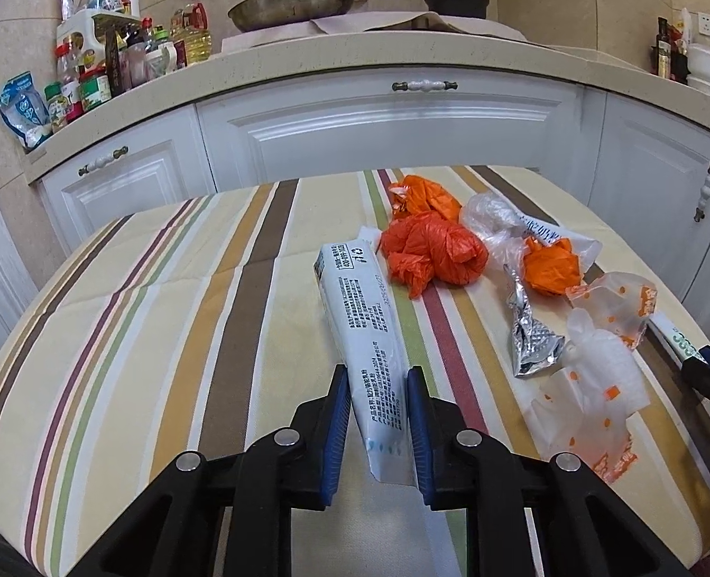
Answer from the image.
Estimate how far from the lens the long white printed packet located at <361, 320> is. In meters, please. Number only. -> 0.131
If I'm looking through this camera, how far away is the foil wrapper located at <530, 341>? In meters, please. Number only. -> 0.169
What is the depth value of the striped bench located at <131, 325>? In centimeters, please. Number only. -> 24.2
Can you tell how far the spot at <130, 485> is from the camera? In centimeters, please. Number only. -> 13.0
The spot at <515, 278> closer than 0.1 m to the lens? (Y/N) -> N
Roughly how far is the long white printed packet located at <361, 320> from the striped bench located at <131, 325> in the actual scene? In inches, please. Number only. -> 9.2
